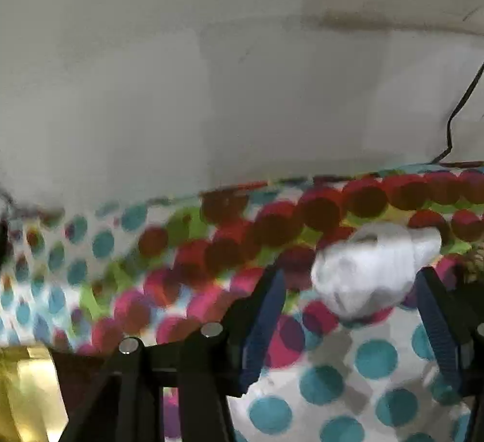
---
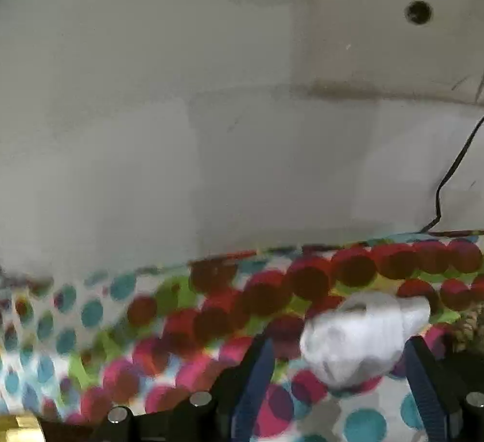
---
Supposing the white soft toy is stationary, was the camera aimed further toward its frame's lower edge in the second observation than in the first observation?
No
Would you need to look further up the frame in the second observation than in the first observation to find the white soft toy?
No
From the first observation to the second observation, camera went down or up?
Up
